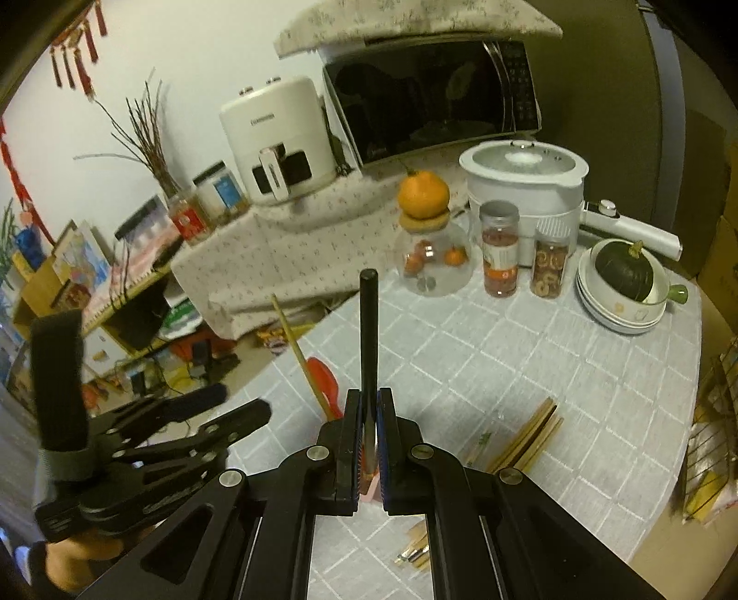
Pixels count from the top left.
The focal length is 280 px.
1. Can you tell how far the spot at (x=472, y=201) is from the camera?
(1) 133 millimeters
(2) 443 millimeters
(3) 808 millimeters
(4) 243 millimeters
2
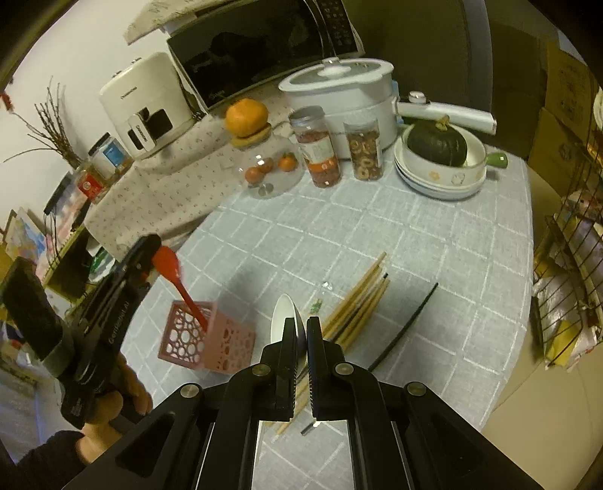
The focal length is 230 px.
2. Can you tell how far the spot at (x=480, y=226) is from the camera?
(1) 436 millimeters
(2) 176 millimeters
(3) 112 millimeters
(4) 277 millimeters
4
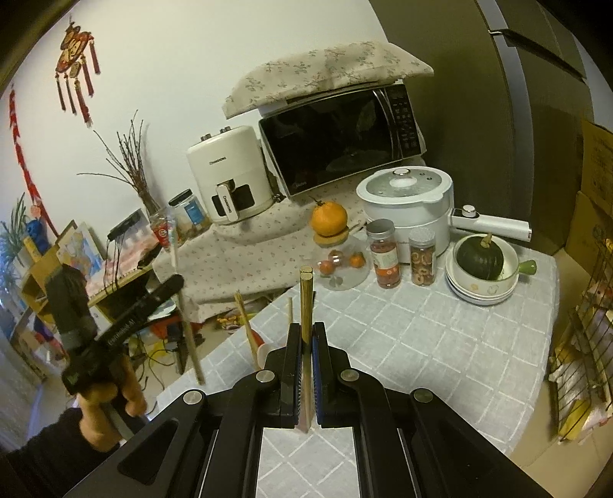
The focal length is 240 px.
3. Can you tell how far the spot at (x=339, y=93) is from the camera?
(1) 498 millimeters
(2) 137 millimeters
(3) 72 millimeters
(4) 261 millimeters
1
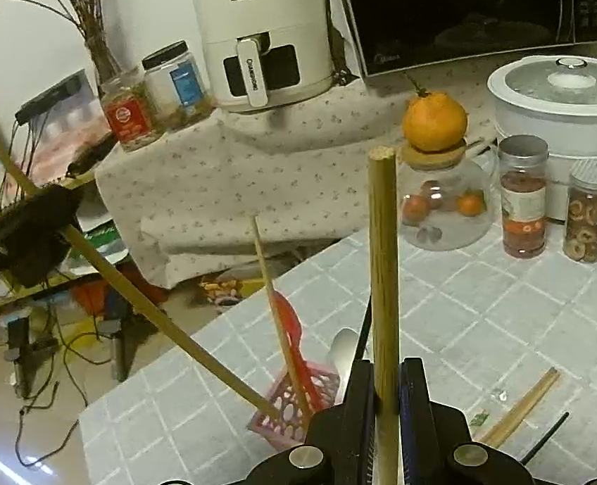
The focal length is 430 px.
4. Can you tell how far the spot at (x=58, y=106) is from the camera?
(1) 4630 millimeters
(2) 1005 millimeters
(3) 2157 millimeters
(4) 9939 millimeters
2
